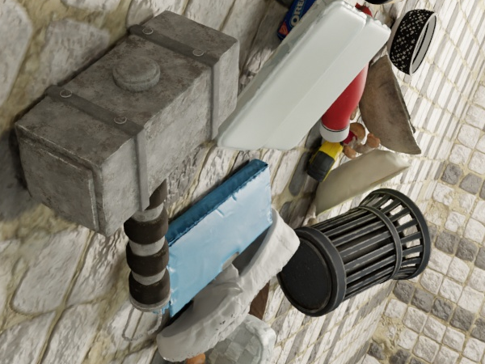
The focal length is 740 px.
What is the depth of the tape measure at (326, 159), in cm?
117.5
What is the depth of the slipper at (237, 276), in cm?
92.3
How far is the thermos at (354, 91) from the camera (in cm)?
102.5
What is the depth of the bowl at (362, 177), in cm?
127.5
